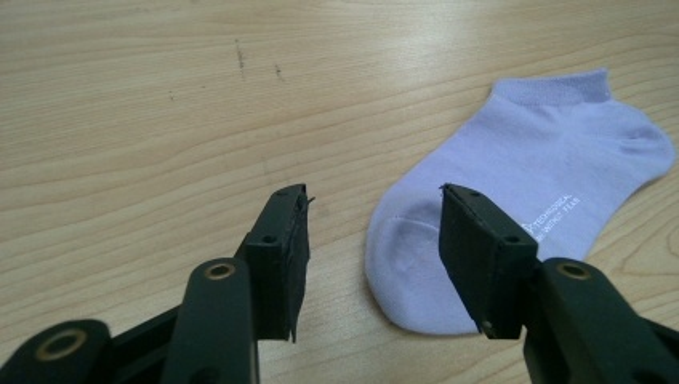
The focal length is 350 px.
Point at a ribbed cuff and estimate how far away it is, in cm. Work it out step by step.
Position in the image: (580, 87)
Edges: (492, 92), (607, 85)
Size in the image = √((607 − 492)² + (92 − 85)²) = 115 px
Physical size ≈ 6.5 cm
Distance = focal length × physical size / size in the image = 350 × 6.5 / 115 = 19.8 cm
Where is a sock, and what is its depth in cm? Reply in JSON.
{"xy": [558, 149], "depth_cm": 18.0}
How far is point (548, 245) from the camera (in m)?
0.15
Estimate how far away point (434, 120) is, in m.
0.20
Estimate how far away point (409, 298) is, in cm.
13.7
